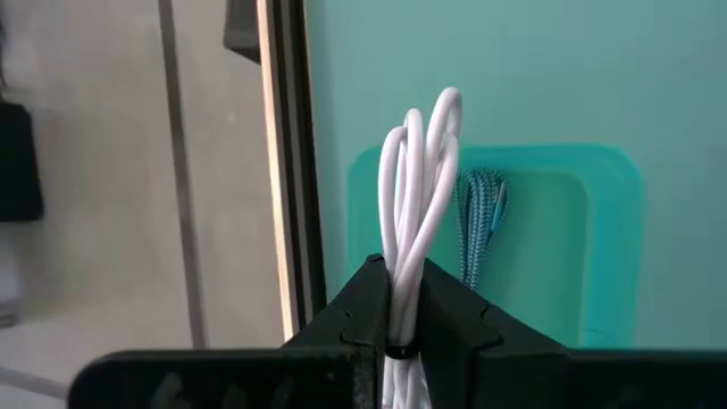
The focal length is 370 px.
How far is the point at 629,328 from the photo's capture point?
191 mm

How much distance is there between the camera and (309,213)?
0.27 meters

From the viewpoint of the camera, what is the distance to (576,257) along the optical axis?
20.1 centimetres

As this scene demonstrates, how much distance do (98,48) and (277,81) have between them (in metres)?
2.05

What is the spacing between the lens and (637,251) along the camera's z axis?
0.19 metres

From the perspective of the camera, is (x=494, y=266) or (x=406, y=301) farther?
(x=494, y=266)

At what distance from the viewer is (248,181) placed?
4.425ft

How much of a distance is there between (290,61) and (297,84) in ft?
0.06

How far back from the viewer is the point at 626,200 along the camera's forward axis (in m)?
0.19

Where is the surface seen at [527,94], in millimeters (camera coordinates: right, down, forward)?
(92, -64, 208)

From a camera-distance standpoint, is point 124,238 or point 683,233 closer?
point 683,233

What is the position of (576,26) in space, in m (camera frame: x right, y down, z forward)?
(0.114, -0.098, 0.197)

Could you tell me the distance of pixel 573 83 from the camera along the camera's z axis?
198 millimetres

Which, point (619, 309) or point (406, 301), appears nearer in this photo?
point (406, 301)

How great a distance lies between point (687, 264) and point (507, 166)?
0.324 feet

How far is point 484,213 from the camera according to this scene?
21.4 cm

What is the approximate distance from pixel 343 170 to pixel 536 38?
14.3 cm
